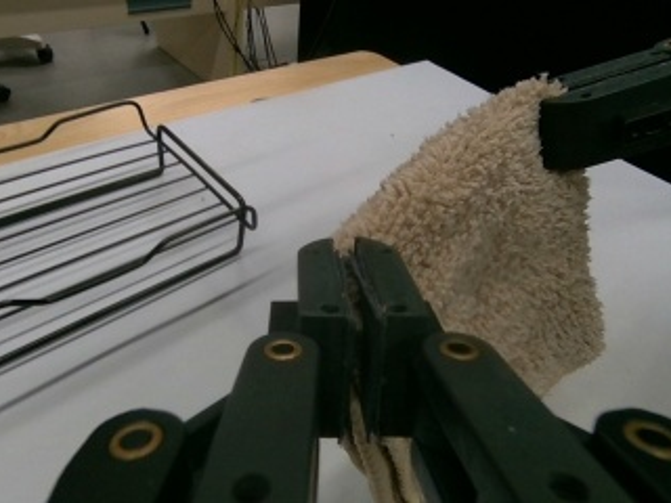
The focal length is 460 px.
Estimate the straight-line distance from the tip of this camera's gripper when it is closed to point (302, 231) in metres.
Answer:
0.224

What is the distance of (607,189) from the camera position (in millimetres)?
456

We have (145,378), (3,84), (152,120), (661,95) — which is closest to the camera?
(661,95)

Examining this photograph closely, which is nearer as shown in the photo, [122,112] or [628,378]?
[628,378]

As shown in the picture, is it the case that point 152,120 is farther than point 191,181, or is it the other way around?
point 152,120

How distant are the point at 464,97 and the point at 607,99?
0.458 m

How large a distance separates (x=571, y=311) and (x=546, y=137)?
0.067 m

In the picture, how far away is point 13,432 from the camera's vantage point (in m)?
0.198

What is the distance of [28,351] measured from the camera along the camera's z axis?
227mm

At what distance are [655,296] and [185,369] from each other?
0.335 meters

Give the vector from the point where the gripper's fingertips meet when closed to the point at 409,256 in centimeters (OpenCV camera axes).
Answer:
(2.0, -0.6, 1.2)

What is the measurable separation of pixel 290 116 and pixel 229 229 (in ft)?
0.604

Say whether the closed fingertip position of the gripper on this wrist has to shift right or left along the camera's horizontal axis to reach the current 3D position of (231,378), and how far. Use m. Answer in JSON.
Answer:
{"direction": "left", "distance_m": 0.056}

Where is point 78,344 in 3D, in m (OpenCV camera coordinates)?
(-0.140, 0.051, 0.236)

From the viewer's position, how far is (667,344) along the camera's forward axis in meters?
0.318

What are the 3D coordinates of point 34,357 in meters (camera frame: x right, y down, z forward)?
(-0.158, 0.056, 0.225)

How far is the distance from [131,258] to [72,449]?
12.3 centimetres

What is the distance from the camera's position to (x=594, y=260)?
1.219 feet

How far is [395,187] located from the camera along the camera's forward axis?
4.91 inches

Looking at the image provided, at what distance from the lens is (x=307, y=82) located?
561 mm

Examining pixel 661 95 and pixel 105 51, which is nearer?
pixel 661 95

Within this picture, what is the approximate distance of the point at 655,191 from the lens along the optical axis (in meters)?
0.468

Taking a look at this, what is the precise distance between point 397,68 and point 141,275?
0.458 metres

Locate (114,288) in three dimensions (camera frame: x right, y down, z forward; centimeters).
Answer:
(-13.5, 2.2, 26.7)

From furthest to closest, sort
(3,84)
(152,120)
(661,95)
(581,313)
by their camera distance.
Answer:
(3,84) > (152,120) > (581,313) > (661,95)

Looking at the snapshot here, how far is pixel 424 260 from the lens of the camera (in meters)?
0.130

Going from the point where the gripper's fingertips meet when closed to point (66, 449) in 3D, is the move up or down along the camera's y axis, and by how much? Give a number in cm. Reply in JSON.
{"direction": "down", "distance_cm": 8.4}
